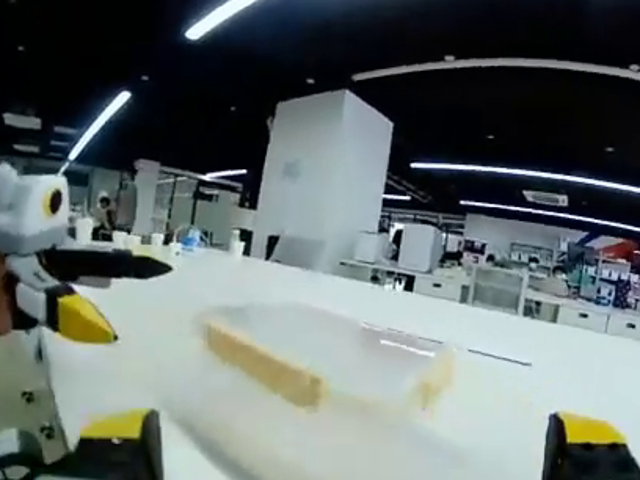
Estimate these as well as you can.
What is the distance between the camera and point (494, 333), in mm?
Around 643 mm.
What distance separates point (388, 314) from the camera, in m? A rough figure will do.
Depth: 0.74 m.
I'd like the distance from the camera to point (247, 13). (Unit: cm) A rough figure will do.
235 cm from the camera.
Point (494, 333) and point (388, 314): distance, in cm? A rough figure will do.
Best guess: 25 cm.
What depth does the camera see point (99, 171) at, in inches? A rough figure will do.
The depth is 205 in.
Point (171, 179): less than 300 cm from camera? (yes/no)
No
